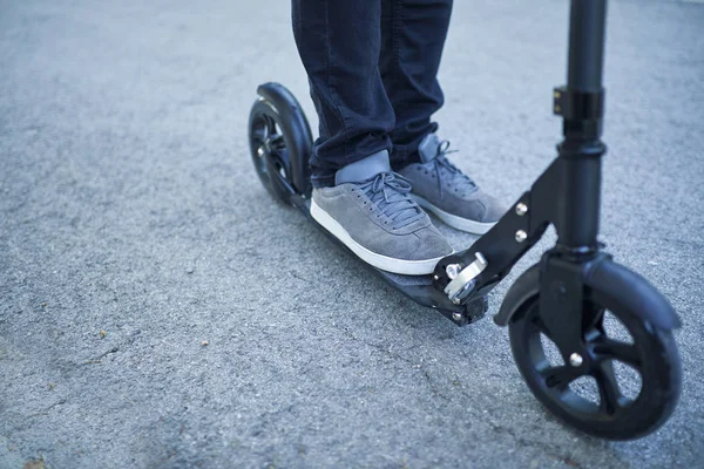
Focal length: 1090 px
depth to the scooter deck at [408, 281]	1.5 m
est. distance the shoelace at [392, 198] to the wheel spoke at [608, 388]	0.5 m
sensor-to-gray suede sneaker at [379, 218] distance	1.6 m
